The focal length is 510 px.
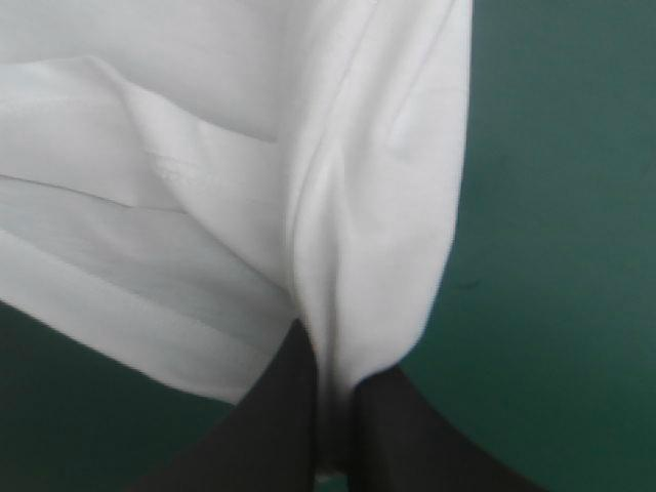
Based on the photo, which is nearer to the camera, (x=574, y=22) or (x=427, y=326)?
(x=574, y=22)

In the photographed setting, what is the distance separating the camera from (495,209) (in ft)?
0.578

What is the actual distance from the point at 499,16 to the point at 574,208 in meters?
0.069

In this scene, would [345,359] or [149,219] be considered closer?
[345,359]

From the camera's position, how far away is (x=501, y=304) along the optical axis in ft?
0.610

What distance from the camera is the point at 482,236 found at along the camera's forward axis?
17.9 centimetres

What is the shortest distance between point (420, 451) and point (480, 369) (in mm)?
136

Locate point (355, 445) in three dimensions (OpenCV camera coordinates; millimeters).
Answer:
(5, 38, 87)

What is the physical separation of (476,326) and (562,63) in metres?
0.095

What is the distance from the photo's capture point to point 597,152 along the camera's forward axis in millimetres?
168

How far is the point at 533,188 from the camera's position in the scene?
17.3 cm

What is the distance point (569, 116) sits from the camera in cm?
16.6

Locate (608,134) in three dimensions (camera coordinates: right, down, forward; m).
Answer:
(0.092, -0.029, 0.167)

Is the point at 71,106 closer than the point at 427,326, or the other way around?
the point at 71,106

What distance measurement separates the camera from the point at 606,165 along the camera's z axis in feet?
0.556

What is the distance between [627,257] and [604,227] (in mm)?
15

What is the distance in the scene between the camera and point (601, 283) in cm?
18.1

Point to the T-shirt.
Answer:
(308, 183)
